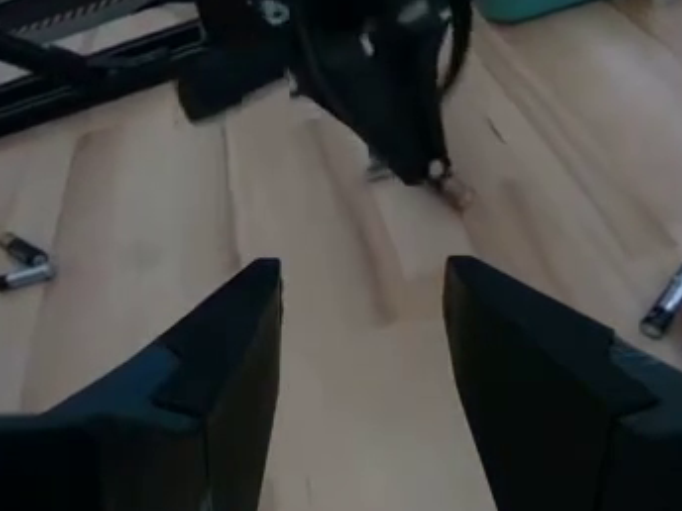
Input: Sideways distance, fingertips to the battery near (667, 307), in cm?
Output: 16.0 centimeters to the right
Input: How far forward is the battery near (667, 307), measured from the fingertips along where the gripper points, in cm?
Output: Approx. 15.8 centimeters
